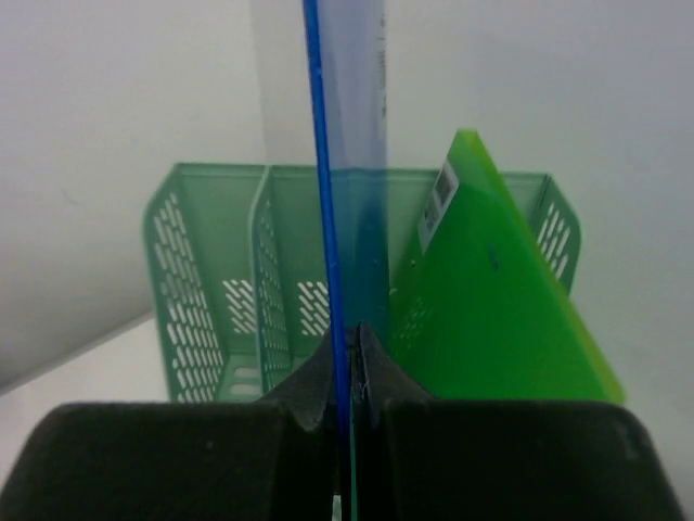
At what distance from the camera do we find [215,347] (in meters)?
0.46

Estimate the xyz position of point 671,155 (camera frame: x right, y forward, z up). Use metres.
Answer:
(0.244, 0.322, 0.082)

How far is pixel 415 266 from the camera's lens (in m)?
0.37

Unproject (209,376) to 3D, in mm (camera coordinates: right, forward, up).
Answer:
(-151, 450, -119)

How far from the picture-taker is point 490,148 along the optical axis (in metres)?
0.43

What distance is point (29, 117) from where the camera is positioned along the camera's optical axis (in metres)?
0.48

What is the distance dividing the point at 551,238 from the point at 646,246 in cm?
8.5

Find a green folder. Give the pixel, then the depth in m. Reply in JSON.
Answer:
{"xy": [488, 315], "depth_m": 0.244}

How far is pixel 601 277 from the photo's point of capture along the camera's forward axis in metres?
0.40

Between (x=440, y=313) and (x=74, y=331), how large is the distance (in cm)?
58.3

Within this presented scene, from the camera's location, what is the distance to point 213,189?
0.37 metres

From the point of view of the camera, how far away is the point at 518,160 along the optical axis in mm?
411

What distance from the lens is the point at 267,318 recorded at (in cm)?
36.1

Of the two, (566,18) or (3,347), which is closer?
(566,18)

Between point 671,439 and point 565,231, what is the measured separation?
0.832 feet

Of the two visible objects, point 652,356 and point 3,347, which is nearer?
point 652,356

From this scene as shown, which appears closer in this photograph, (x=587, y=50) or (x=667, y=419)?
(x=587, y=50)

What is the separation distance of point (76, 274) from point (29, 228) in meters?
0.09
